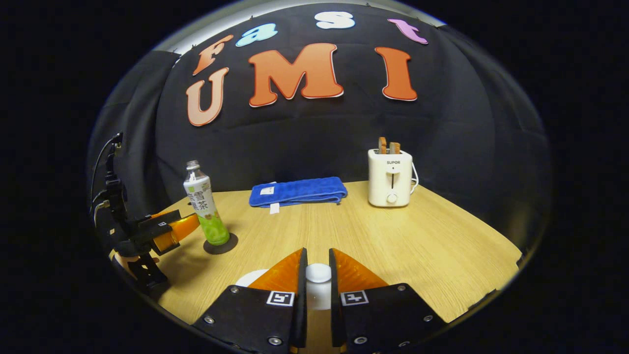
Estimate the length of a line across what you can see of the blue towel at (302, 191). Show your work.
Physical size ~ 38.6 cm
Opposite edges: (251, 194), (346, 189)
Apparent size = sqrt((346 - 251)**2 + (194 - 189)**2) = 95 px
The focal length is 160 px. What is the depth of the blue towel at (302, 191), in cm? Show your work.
Depth = focal length * physical size / apparent size = 160 * 38.6 / 95 = 65.0 cm
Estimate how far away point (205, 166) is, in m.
0.693
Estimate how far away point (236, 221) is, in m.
0.433
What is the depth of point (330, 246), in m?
0.296
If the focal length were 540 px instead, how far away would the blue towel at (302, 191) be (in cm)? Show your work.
Depth = focal length * physical size / apparent size = 540 * 38.6 / 95 = 219.4 cm
